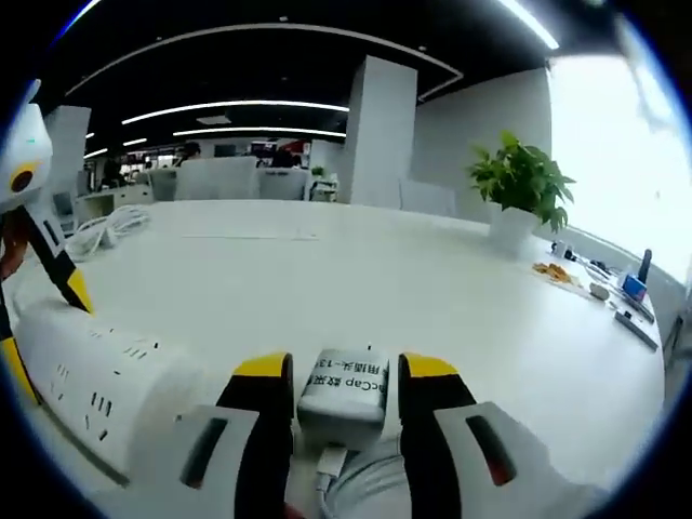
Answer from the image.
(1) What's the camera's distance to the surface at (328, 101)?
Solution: I'd say 3.81 metres.
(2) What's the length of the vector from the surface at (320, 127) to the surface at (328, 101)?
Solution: ~0.85 metres
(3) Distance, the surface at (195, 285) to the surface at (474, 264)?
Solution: Looks like 0.43 metres.
